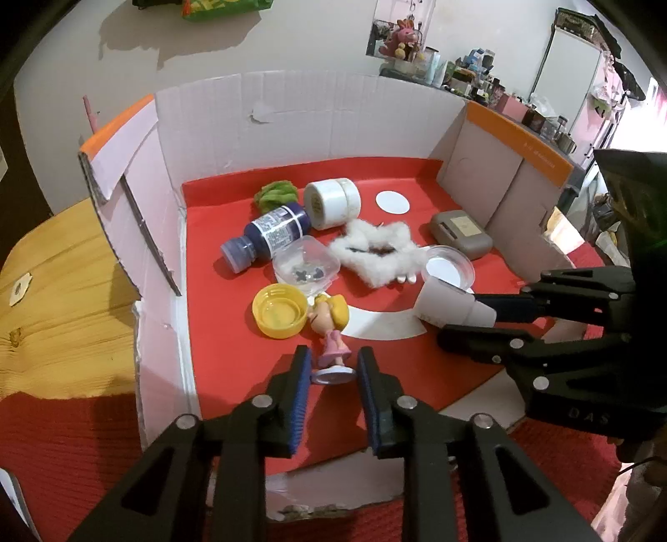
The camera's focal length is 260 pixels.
From the viewpoint of this photo, the point at (342, 143) is 195mm away.
Given the point at (223, 336) and the point at (346, 234), the farther one from the lens is the point at (346, 234).
From where the picture was taken, the point at (371, 351) is about 114mm away.
The range from the camera to the point at (307, 170) is 201mm.
The point at (416, 282) has a depth from the camera of 173mm.
